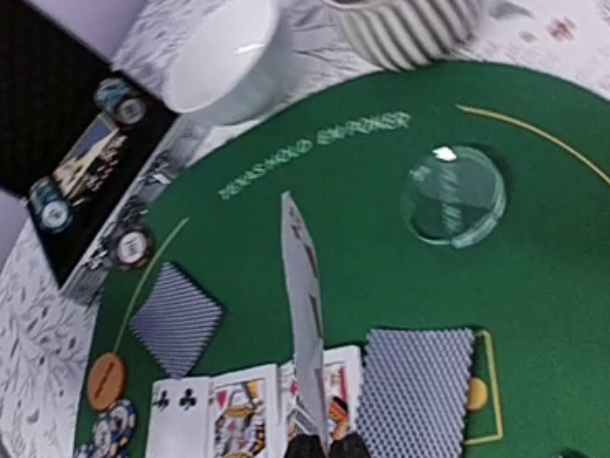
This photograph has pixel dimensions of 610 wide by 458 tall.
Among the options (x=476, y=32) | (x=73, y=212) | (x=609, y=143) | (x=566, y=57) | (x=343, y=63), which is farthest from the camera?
(x=73, y=212)

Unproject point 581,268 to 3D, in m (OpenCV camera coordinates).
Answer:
(0.134, 0.022, 0.253)

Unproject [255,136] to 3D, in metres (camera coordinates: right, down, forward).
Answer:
(-0.040, -0.074, 0.448)

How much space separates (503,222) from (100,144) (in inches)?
17.32

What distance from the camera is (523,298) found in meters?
0.266

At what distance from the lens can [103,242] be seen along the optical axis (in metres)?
0.479

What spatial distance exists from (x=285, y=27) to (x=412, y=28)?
11.6 cm

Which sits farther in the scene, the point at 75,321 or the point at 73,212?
the point at 73,212

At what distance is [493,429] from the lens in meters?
0.248

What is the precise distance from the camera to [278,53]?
39.9cm

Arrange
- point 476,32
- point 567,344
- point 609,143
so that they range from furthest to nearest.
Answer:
point 476,32 > point 609,143 > point 567,344

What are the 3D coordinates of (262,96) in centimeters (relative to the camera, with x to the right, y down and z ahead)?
(-3.2, -9.8, 41.0)

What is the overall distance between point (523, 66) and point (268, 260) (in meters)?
0.210

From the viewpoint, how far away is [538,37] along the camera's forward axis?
32.3cm

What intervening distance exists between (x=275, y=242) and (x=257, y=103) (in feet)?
0.348

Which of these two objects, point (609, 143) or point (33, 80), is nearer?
point (609, 143)

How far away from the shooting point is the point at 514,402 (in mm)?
247

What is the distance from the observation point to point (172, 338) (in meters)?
0.408

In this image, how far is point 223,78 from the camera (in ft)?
1.541

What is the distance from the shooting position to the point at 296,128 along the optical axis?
423 millimetres

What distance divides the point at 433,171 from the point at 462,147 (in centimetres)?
2.1

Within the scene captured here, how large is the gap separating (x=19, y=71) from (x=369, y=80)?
0.406 metres

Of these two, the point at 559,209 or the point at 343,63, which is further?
the point at 343,63
